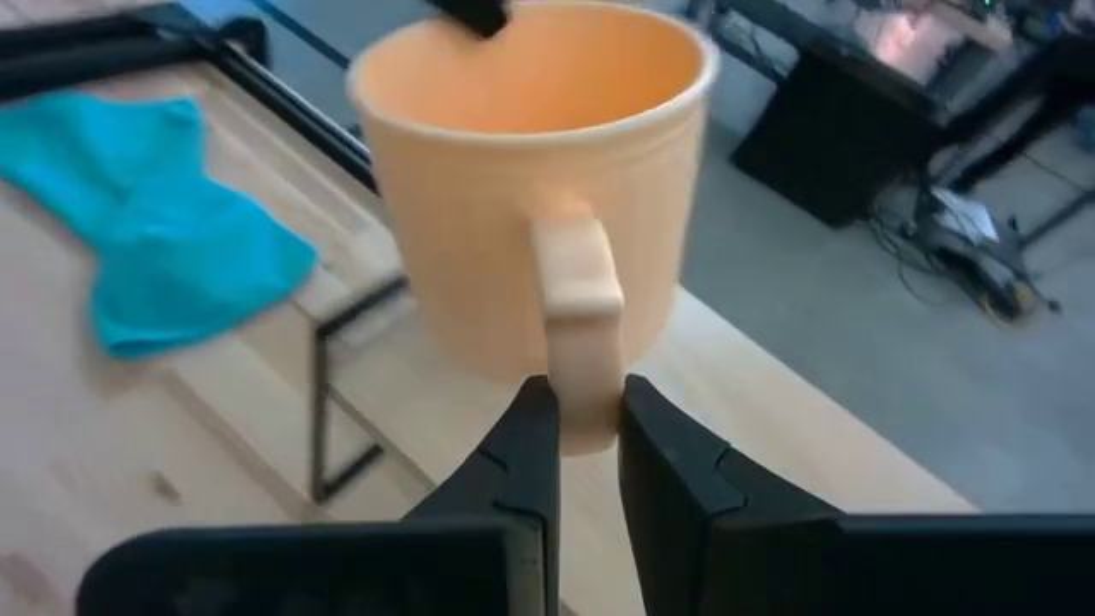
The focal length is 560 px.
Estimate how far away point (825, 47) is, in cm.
218.7
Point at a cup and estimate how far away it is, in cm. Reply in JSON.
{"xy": [541, 219], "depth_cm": 11.0}
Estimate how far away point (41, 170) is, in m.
0.432
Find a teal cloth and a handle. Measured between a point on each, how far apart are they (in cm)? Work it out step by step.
Teal cloth: at (202, 262), depth ≈ 40.3 cm
Handle: at (575, 267), depth ≈ 9.6 cm
Gap across the image ≈ 25.5 cm
Depth gap = 40.3 - 9.6 = 30.7 cm
Total distance = √(gap across the image² + depth gap²) = √(25.5² + 30.7²) = 39.9 cm
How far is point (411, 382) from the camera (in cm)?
25.5
